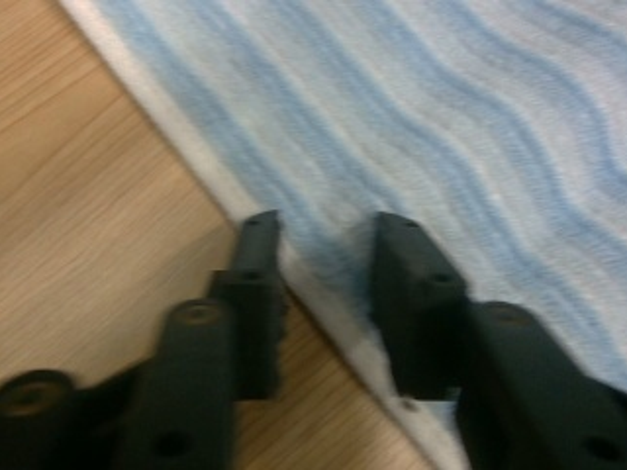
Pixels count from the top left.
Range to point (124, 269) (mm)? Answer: The estimated depth of point (124, 269) from the camera is 110 millimeters.
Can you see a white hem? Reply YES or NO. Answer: YES
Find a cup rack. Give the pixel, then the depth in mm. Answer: I don't see the cup rack anywhere in the frame.
